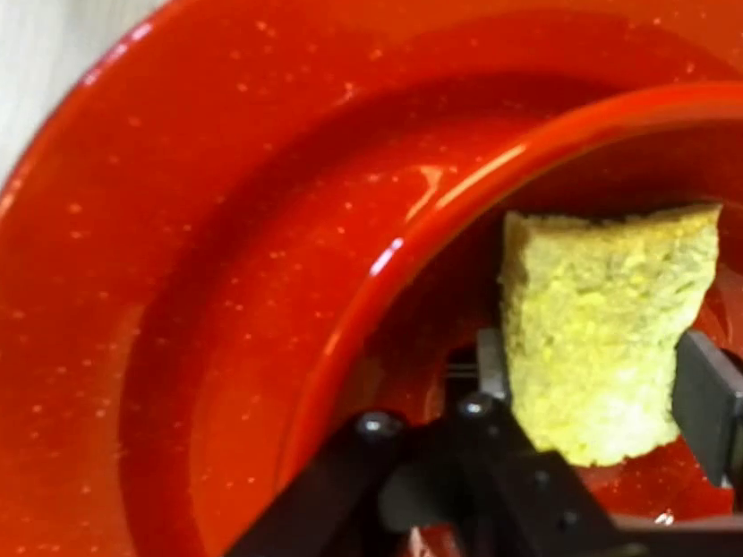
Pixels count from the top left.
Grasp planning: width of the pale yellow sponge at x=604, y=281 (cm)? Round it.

4 centimetres

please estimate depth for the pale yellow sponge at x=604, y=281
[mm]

153 millimetres

